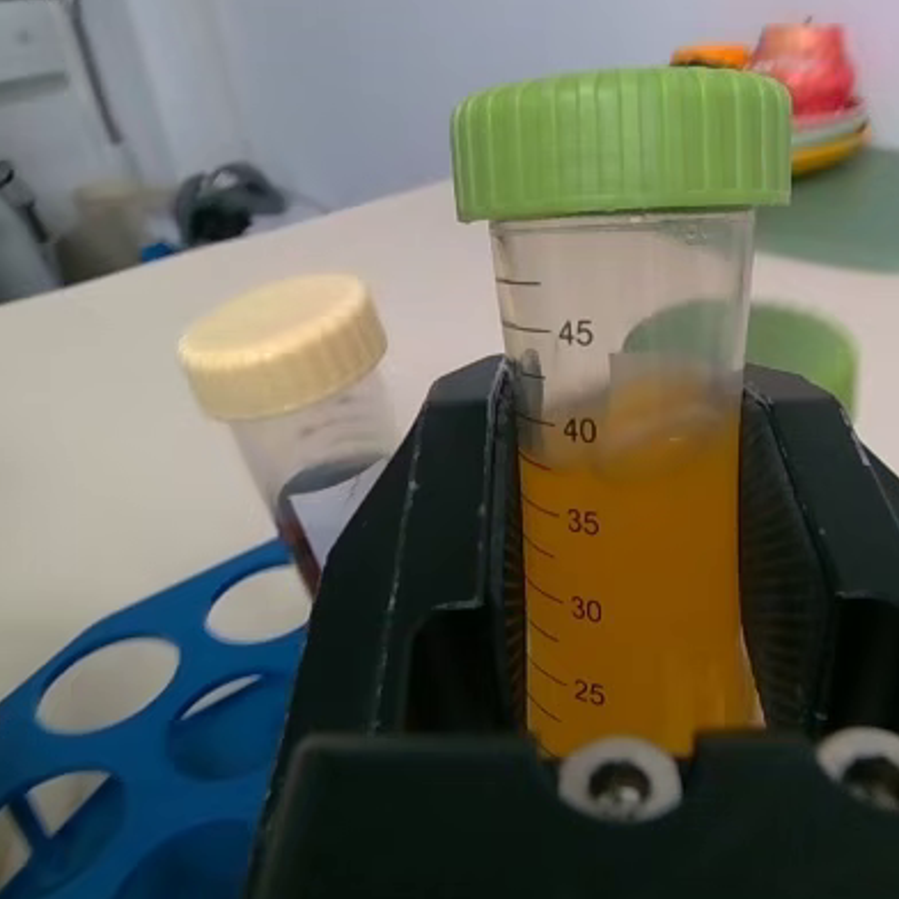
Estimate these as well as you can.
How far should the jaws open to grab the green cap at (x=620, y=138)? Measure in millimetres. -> 11 millimetres
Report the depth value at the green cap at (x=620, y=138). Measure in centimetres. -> 7.3 centimetres
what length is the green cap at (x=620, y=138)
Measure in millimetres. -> 30 millimetres
